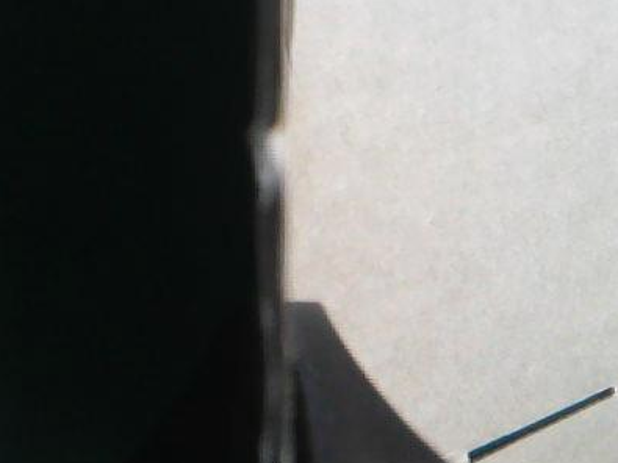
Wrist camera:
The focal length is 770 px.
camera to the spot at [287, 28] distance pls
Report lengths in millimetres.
143

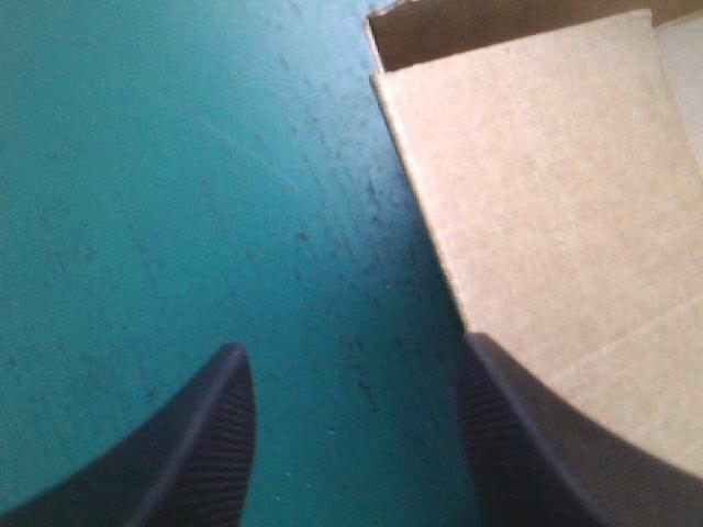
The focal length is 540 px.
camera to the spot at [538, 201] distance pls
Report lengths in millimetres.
152

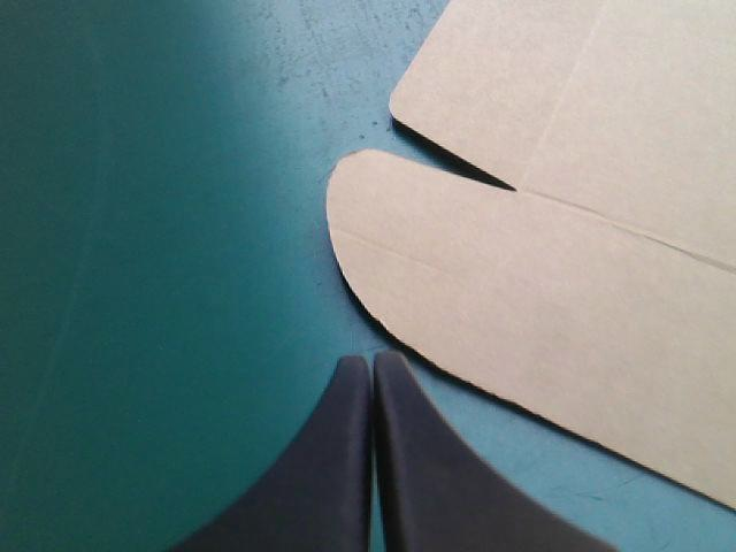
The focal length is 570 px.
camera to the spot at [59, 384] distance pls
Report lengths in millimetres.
276

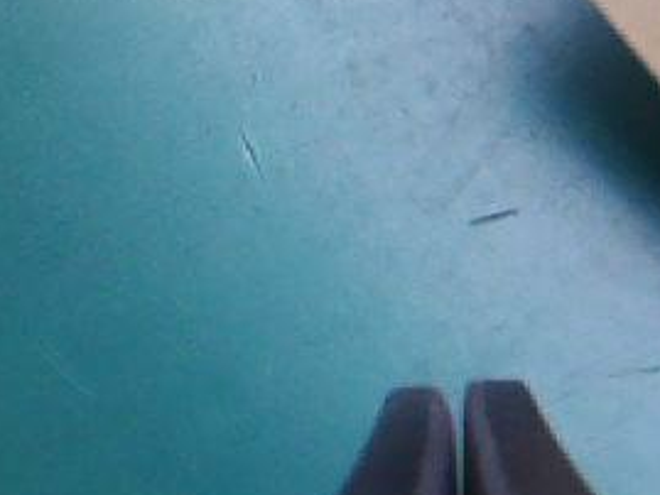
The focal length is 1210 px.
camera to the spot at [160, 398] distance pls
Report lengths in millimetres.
237

